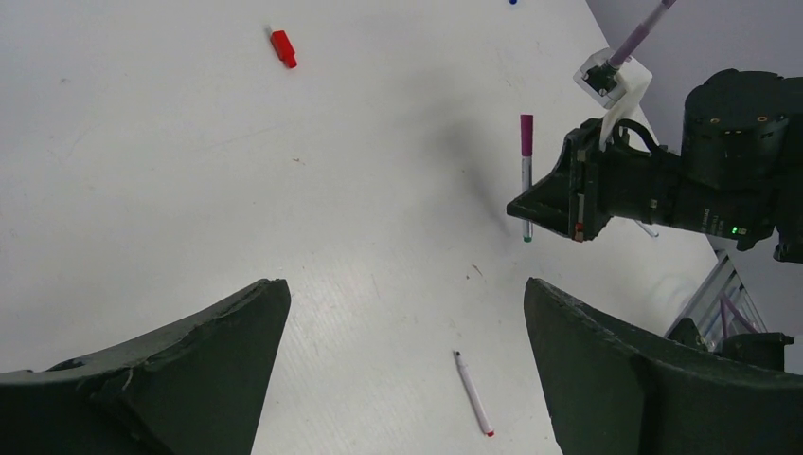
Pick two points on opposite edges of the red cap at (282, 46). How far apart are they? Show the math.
Real span ≈ 3.7 cm
Edges: (274, 30), (293, 68)
Apparent span = √((293 - 274)² + (68 - 30)²) = 42 px
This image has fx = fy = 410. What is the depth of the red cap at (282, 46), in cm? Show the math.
Distance from the camera = focal length × real span / apparent span = 410 × 3.7 / 42 = 36.1 cm
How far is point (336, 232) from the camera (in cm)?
37.1
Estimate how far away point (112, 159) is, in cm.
29.9
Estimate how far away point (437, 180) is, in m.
0.441
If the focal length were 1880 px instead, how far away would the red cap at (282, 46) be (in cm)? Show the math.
Distance from the camera = focal length × real span / apparent span = 1880 × 3.7 / 42 = 165.6 cm
